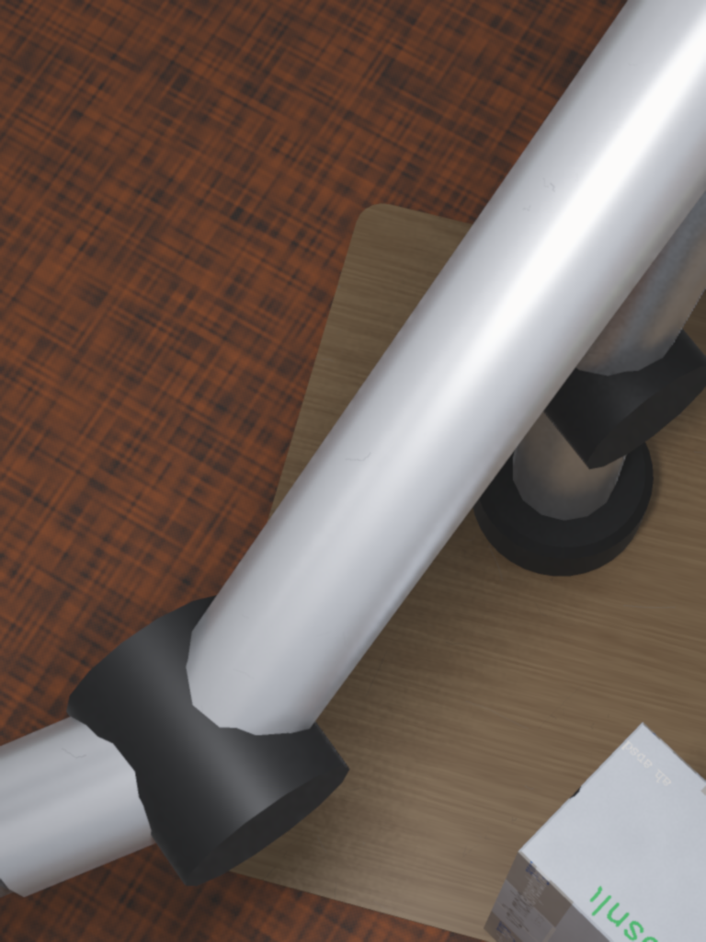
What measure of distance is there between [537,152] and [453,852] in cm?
42.3

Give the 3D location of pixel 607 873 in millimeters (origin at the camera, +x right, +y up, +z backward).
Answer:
(83, -131, -686)

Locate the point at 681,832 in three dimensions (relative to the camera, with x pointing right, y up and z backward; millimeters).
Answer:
(108, -118, -690)

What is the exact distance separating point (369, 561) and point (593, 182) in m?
0.123

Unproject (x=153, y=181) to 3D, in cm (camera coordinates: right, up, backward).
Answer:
(-9.5, 13.8, -100.0)

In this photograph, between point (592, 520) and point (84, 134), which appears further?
point (84, 134)

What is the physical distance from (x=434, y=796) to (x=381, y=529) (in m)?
0.347

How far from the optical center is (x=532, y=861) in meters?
0.687

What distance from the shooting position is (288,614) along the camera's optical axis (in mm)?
592

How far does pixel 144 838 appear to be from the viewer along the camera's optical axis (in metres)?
0.626

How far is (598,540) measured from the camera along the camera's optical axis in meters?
0.903

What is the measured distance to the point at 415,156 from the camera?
3.295 feet

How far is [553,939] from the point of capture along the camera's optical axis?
76.3 centimetres

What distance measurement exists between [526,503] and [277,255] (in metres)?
0.178

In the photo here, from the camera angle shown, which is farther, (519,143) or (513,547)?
(519,143)

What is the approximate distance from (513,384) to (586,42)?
505 millimetres

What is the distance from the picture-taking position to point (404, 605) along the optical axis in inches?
36.59

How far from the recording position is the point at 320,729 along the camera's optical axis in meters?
0.633

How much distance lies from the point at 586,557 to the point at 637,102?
0.400 metres

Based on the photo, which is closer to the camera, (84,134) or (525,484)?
(525,484)

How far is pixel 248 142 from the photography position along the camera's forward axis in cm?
100.7
